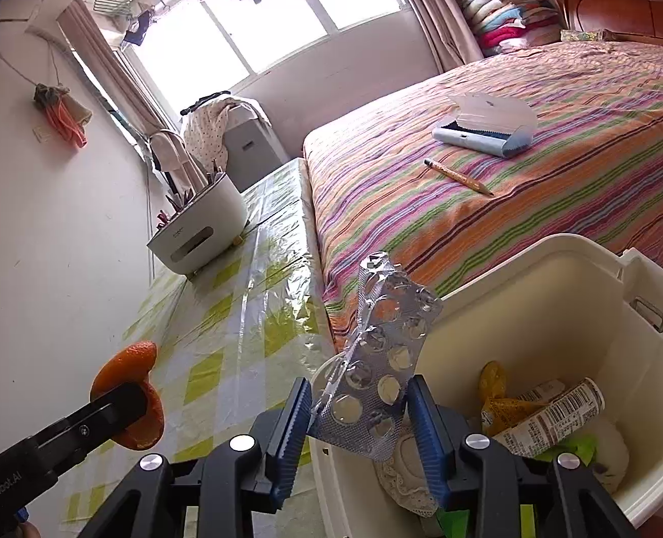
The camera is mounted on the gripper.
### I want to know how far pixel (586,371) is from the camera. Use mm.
183 millimetres.

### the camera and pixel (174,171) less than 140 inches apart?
yep

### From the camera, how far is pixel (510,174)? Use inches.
About 10.3 inches.

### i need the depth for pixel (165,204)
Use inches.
The depth is 60.0 inches.

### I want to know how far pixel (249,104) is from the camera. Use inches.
Around 76.3 inches.

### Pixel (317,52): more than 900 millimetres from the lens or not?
yep

